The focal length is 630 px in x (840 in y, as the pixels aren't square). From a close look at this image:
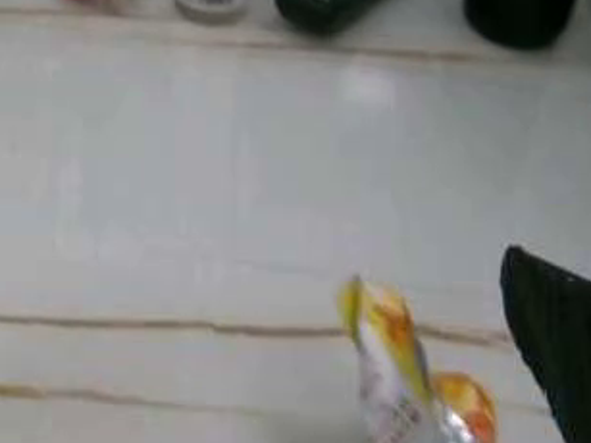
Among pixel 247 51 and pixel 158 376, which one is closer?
pixel 158 376

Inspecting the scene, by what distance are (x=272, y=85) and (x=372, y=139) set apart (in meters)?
0.069

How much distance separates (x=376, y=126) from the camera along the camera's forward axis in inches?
15.41

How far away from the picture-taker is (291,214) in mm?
325

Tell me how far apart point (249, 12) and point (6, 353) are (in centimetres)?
28.5

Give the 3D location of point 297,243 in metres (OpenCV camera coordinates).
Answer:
(0.000, 0.008, 0.311)

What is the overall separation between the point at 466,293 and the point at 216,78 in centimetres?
18.4

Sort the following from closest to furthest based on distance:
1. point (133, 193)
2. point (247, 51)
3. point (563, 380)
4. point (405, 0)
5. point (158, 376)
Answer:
point (563, 380), point (158, 376), point (133, 193), point (247, 51), point (405, 0)

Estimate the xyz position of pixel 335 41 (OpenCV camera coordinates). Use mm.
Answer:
(26, -94, 453)

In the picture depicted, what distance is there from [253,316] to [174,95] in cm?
14.8

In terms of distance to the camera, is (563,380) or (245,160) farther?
(245,160)

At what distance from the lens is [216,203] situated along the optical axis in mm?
321

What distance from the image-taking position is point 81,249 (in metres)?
0.282

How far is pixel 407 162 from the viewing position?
37.2 centimetres

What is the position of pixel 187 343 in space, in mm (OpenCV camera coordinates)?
(-46, 39, 259)

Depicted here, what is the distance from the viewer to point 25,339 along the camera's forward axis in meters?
0.244

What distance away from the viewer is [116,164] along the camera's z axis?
1.076 ft

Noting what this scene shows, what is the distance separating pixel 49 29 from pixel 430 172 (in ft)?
0.847

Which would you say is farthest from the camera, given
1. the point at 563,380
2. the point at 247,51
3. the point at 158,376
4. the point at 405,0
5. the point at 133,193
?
the point at 405,0

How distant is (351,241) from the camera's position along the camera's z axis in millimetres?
319

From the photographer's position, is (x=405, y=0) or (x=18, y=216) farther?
(x=405, y=0)

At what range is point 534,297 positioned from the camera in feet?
0.385

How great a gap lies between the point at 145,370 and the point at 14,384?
5.3 centimetres
